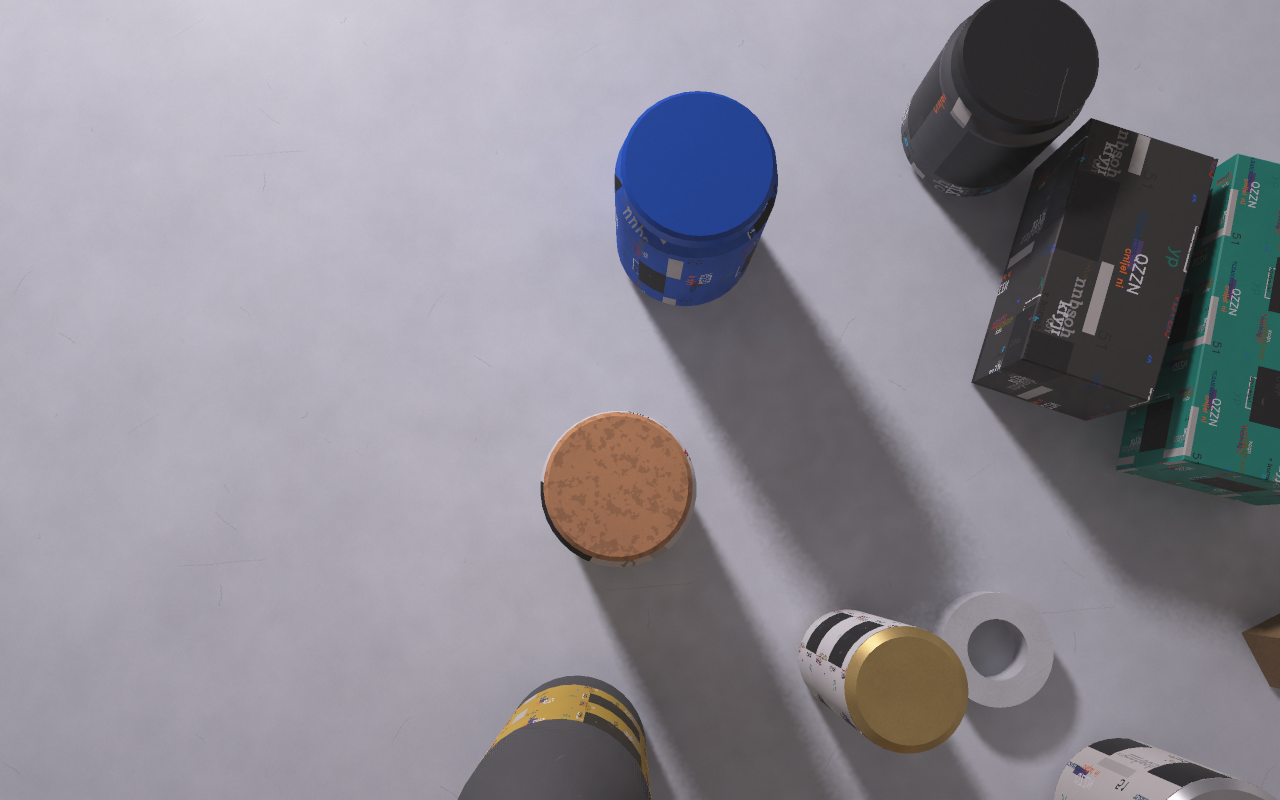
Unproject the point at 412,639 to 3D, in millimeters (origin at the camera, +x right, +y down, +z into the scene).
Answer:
(-124, 130, 591)

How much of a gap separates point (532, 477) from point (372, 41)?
273 mm

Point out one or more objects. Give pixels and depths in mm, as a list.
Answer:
- can [885,679]: 460 mm
- box [1096,273]: 542 mm

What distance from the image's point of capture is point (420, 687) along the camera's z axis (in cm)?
58.8

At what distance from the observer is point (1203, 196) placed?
54.8 centimetres

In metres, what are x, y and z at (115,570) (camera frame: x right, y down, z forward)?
(-0.287, 0.093, 0.594)

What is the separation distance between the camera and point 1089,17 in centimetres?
64.4

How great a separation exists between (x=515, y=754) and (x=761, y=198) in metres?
0.26

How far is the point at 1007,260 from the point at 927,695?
0.909 feet

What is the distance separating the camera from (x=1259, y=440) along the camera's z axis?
536 millimetres

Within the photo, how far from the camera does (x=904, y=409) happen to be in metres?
0.61

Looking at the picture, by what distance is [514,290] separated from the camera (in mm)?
618

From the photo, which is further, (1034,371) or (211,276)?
(211,276)

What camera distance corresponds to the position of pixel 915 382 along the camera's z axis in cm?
61.3

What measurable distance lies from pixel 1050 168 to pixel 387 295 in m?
0.38

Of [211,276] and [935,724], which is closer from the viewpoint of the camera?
[935,724]

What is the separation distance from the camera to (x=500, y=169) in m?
0.63

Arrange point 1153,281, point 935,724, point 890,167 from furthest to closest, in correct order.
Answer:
1. point 890,167
2. point 1153,281
3. point 935,724
